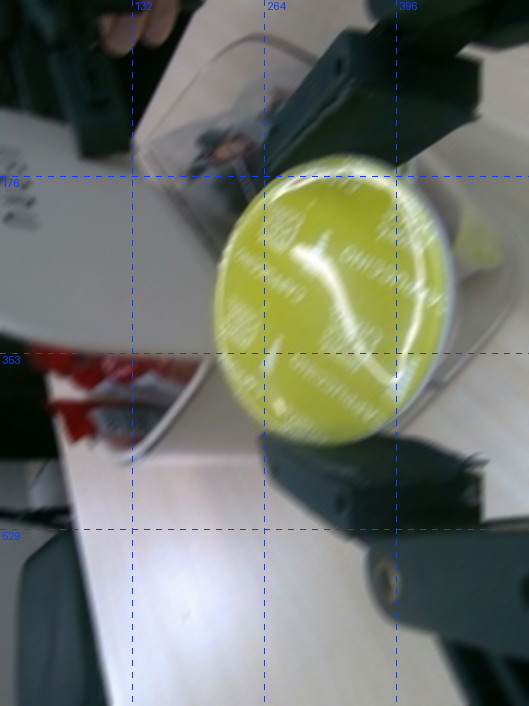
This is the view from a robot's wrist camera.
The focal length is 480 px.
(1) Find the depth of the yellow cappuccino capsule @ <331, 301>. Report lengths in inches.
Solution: Roughly 3.1 in from the viewpoint.
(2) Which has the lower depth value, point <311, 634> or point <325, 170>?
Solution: That's point <325, 170>.
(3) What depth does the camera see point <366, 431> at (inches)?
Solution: Maybe 3.1 in.
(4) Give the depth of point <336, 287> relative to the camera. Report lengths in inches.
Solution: Close to 3.1 in.
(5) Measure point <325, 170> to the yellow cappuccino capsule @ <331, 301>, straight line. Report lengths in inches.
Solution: About 0.9 in apart.
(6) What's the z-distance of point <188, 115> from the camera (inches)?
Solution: It's about 9.6 in away.
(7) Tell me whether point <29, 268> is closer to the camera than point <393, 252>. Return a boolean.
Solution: false
